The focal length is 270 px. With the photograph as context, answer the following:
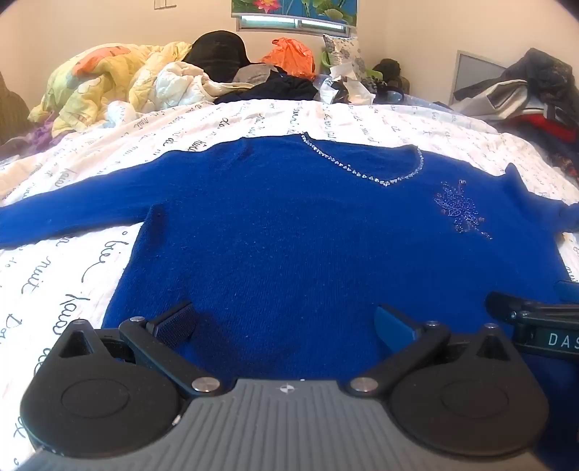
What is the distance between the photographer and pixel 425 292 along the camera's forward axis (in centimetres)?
15.6

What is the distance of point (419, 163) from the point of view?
325 mm

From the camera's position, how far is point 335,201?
23.8 cm

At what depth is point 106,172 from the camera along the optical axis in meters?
0.307

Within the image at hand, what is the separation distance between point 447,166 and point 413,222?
182 millimetres

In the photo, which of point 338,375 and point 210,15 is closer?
point 338,375

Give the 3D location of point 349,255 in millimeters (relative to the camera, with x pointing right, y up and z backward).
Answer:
(45, -10, -183)

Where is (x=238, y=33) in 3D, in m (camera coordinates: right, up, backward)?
(-0.365, 1.658, -1.659)

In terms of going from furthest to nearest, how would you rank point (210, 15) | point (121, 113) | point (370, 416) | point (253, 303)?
point (210, 15), point (121, 113), point (253, 303), point (370, 416)

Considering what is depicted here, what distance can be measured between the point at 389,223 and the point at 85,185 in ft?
1.147

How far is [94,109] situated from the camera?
1.881 feet

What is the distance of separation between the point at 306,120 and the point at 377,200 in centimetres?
29.5

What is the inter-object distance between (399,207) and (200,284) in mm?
187

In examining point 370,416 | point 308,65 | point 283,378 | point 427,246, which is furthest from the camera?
point 308,65

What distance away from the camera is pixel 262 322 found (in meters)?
0.141

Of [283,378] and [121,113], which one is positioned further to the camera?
[121,113]

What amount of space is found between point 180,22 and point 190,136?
1.876 metres

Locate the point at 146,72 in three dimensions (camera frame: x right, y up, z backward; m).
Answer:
(-0.416, 0.509, -0.616)

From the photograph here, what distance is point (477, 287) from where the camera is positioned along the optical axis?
157mm

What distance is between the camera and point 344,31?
1.944 metres

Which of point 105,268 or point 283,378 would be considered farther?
point 105,268

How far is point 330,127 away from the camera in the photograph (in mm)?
447

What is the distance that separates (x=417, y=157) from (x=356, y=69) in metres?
2.268
